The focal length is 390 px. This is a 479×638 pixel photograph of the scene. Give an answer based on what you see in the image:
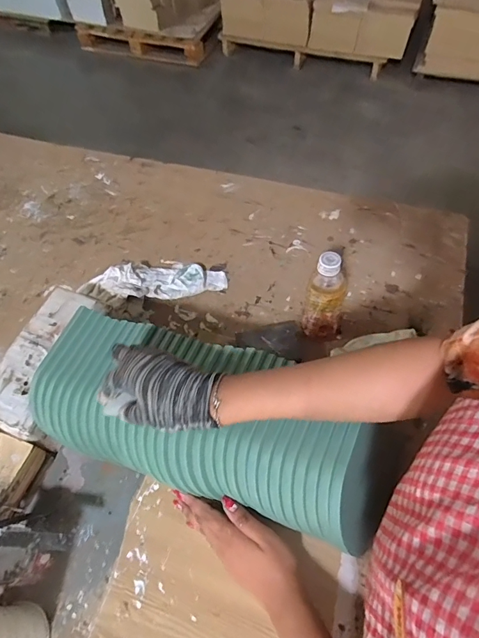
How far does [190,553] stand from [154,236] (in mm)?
592

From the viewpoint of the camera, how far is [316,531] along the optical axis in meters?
0.42

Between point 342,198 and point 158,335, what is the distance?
0.55 m

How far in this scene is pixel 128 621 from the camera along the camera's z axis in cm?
45.4

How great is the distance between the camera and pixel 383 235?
79.1cm

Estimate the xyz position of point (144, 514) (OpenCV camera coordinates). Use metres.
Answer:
(-0.131, 0.268, 0.520)

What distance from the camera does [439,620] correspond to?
0.551 ft

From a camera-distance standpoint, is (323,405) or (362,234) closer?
(323,405)

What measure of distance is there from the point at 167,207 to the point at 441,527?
0.80 m

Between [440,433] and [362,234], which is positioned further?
[362,234]

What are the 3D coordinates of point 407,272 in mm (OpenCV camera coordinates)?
(313, -86, 738)

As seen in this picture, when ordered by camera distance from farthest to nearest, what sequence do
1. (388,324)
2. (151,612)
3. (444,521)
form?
1. (388,324)
2. (151,612)
3. (444,521)

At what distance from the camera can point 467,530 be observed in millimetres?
192

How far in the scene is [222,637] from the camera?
436 millimetres

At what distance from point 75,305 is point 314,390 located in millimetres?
410

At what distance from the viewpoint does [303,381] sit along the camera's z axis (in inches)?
14.78

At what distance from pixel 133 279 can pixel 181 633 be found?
0.52 metres

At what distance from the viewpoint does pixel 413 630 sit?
7.14 inches

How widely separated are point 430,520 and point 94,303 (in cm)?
53.2

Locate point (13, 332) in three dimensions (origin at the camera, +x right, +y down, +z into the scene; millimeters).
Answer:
(-408, 25, 700)

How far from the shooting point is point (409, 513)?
0.801ft

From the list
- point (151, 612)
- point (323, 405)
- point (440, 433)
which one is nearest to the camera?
point (440, 433)

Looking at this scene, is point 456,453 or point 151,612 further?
point 151,612
